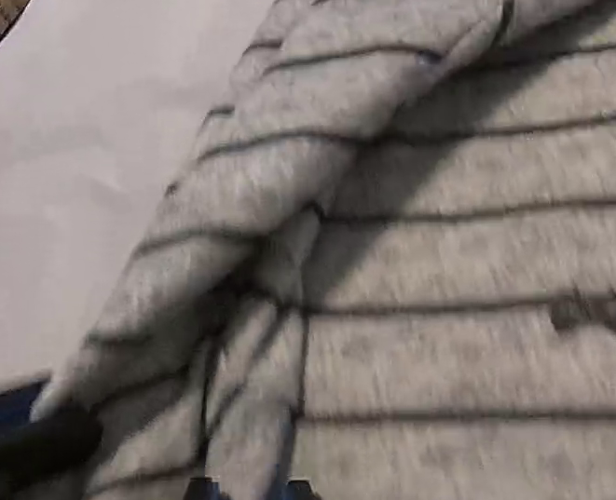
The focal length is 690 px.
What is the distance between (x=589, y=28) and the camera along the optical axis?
0.617ft

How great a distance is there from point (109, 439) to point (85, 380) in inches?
0.62

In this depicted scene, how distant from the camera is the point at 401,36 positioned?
0.596ft

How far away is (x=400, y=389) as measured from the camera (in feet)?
0.517

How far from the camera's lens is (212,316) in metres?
0.169

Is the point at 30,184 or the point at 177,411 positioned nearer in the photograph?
the point at 177,411

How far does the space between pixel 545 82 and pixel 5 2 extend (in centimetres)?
34.5

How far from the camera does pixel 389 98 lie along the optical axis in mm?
174

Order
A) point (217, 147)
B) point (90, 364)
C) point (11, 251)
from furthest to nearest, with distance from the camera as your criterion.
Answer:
point (11, 251) → point (217, 147) → point (90, 364)

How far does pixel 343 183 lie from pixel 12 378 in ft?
0.424

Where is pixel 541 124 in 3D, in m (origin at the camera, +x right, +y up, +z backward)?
(0.063, 0.035, -0.180)

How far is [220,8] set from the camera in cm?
29.2

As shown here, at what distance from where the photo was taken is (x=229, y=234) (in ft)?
0.537

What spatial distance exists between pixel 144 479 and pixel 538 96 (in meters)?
0.145

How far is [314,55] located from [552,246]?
8.1 cm

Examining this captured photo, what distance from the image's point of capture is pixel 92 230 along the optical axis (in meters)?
0.245

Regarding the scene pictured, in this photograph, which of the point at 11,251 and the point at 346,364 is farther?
the point at 11,251

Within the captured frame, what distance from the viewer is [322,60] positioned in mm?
184

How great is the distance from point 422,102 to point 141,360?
10.8 centimetres

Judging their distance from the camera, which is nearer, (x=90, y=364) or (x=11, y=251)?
(x=90, y=364)

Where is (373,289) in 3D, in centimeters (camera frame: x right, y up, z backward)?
(1.7, -1.0, -17.6)

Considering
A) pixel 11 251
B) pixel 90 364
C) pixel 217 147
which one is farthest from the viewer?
pixel 11 251

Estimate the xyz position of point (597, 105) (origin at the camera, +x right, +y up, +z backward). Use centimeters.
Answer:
(7.8, 4.1, -17.5)
